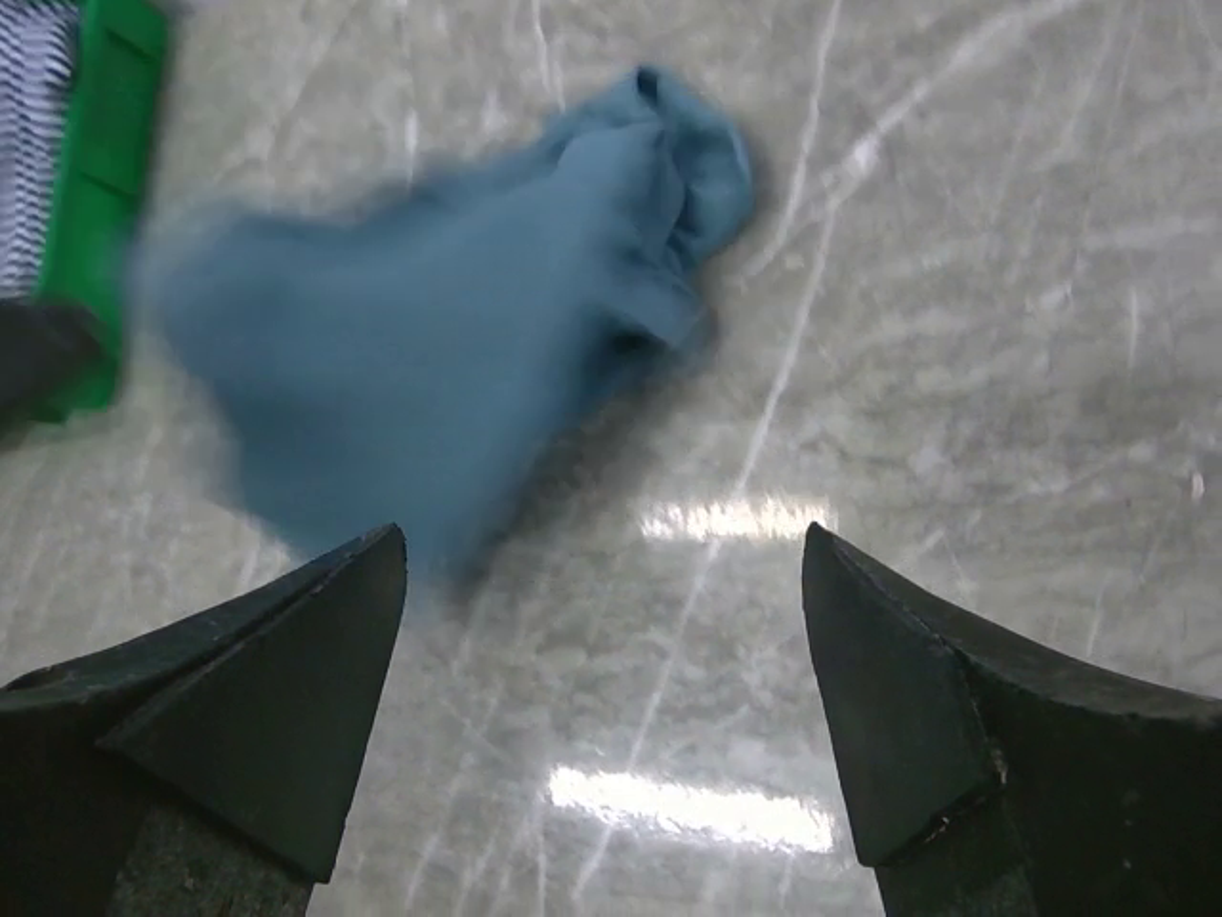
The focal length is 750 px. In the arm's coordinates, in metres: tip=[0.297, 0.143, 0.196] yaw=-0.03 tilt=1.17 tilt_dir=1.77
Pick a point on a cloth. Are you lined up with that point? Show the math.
Cloth: pixel (468, 371)
Where the gripper would land if lowered straight down: (827, 593)
Gap right in the picture ≈ -0.134 m
Gap up in the picture ≈ 0.095 m
Picture right, in the arm's axes = (cos(yaw), sin(yaw)) = (cos(-0.03), sin(-0.03)) = (1.000, -0.030)
Picture up, in the arm's axes = (-sin(yaw), cos(yaw)) = (0.030, 1.000)
Move = gap right × picture right + gap up × picture up = -0.134 × (1.000, -0.030) + 0.095 × (0.030, 1.000) = (-0.131, 0.099) m
Goal = tip + move = (0.297, 0.143) + (-0.131, 0.099) = (0.166, 0.242) m
Distance to move = √((-0.131)² + 0.099²) = 0.164 m
Lined up (within 0.02 m)? 0.164 ≥ 0.02, so no
